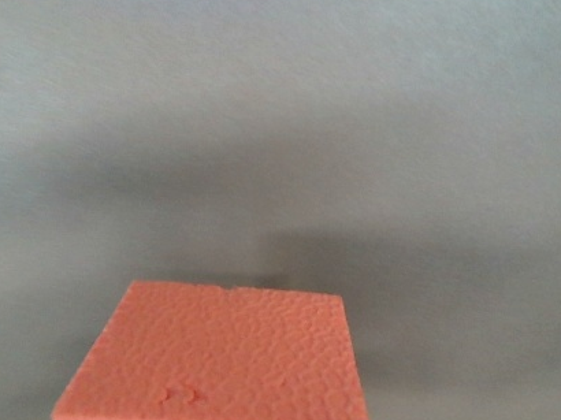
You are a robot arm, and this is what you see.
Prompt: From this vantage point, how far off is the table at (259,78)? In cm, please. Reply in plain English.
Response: The table at (259,78) is at a depth of 17.7 cm.

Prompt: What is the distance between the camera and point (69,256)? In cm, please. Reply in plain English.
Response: The range from the camera to point (69,256) is 19.9 cm.

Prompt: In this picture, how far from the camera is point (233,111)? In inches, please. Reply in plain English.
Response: The distance between the lens and point (233,111) is 7.1 in.

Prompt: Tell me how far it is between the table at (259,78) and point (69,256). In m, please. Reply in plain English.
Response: The Euclidean distance from the table at (259,78) to point (69,256) measures 0.098 m.

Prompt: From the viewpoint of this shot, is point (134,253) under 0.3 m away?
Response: Yes

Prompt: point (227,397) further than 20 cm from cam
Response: No

